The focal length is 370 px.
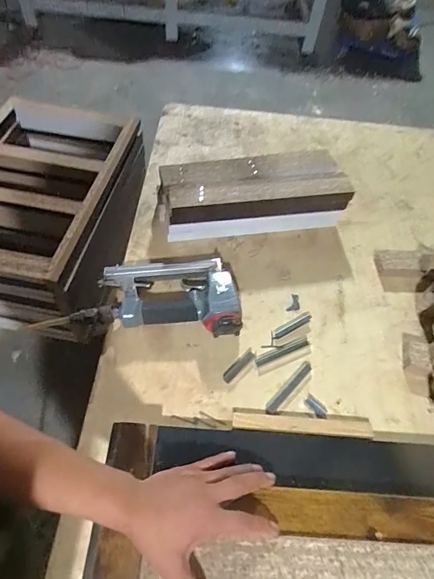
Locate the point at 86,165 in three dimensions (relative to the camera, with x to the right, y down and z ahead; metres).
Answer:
(-0.310, -0.296, 0.890)

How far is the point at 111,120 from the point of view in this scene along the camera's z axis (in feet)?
3.47

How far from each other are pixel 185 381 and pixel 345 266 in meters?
0.34

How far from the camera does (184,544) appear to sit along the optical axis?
353mm

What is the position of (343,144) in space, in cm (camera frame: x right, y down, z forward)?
(29.0, -33.2, 85.8)

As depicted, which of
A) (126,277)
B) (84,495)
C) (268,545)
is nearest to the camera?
(84,495)

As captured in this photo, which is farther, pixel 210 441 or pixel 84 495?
pixel 210 441

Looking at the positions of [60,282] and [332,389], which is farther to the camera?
[60,282]

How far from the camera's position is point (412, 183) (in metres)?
0.80

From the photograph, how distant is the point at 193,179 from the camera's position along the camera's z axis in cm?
62.4

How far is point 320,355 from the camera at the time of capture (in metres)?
0.55

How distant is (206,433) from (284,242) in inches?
14.36

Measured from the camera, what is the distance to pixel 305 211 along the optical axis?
65.2cm

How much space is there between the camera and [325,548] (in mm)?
385

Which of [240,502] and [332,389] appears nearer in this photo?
[240,502]

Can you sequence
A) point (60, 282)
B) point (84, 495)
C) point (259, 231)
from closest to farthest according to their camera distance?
point (84, 495)
point (259, 231)
point (60, 282)

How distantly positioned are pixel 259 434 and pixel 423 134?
0.85m

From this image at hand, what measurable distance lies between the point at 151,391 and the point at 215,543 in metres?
0.19

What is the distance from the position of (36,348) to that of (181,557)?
3.904 ft

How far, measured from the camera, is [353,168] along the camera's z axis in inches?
31.59

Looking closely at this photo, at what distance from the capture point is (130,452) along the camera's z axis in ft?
1.41

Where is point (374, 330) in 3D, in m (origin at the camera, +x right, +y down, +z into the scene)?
(0.247, 0.064, 0.584)

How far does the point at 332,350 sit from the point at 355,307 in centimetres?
9.3
